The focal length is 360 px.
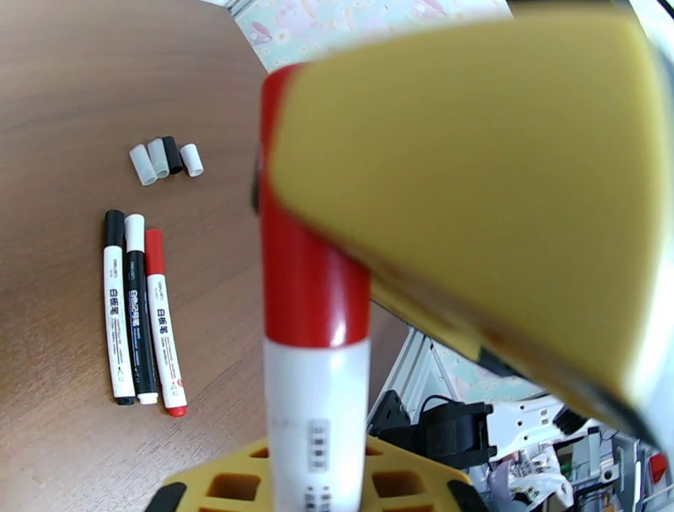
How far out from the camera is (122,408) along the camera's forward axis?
19.9cm

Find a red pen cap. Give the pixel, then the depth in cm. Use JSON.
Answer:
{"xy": [307, 278], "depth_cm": 4.1}

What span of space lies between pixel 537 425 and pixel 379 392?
8.83 inches

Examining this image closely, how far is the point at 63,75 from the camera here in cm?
22.6

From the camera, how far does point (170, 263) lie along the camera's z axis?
10.97 inches

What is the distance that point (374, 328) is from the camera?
506mm

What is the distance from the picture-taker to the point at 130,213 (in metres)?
0.260

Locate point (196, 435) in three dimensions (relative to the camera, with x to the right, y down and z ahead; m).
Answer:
(-0.094, 0.128, 0.236)

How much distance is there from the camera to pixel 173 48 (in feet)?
1.212

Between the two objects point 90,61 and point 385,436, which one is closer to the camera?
point 90,61

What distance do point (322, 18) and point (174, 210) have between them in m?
0.497

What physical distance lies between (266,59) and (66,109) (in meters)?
0.486

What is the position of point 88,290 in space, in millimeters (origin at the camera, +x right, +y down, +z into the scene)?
(-165, 16, 211)

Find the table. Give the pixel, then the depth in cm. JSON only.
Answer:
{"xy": [67, 84], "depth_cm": 23.0}

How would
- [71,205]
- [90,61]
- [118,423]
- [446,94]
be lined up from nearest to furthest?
1. [446,94]
2. [118,423]
3. [71,205]
4. [90,61]

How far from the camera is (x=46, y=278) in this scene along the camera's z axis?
0.609 ft

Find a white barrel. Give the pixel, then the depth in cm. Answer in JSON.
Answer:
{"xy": [316, 421], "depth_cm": 4.4}

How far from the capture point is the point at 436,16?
1.505ft

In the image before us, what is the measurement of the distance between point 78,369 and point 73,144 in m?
0.183

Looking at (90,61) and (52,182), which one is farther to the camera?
(90,61)
